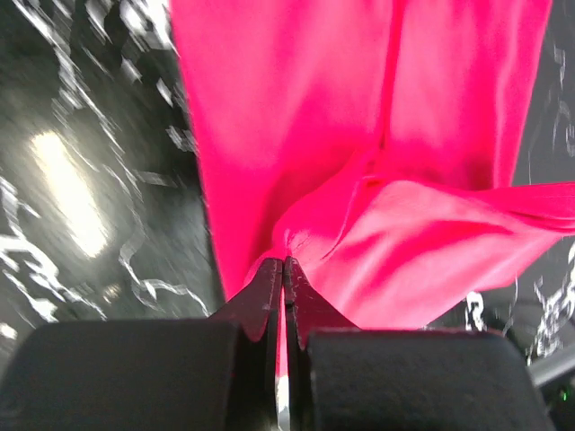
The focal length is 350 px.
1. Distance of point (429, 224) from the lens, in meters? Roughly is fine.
0.21 meters
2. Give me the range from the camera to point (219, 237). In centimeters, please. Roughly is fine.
19 centimeters
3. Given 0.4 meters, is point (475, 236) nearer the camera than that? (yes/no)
Yes
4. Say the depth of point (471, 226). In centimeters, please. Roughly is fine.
21 centimeters
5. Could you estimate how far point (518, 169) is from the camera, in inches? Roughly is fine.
10 inches
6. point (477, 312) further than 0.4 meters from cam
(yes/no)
No
